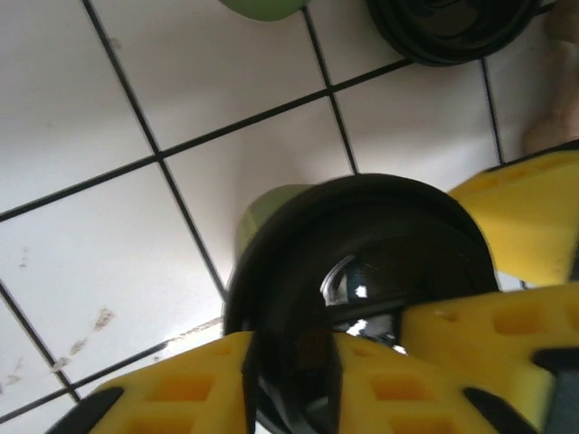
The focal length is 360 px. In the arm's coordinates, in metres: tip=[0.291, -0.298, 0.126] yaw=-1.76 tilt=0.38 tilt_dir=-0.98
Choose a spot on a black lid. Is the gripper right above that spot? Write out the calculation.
Black lid: pixel (362, 262)
Spot straight below the gripper: (293, 349)
Gap right in the picture ≈ 0.019 m
Gap up in the picture ≈ 0.022 m
Picture right, in the arm's axes = (cos(yaw), sin(yaw)) = (cos(-1.76), sin(-1.76)) = (-0.188, -0.982)
Picture up, in the arm's axes = (-sin(yaw), cos(yaw)) = (0.982, -0.188)
Move = gap right · picture right + gap up · picture up = 0.019 · (-0.188, -0.982) + 0.022 · (0.982, -0.188) = (0.018, -0.023) m
Goal = tip + move = (0.291, -0.298) + (0.018, -0.023) = (0.309, -0.321) m
Length of the move = √(0.018² + (-0.023)²) = 0.029 m
Lined up (within 0.02 m)? 0.029 ≥ 0.02, so no
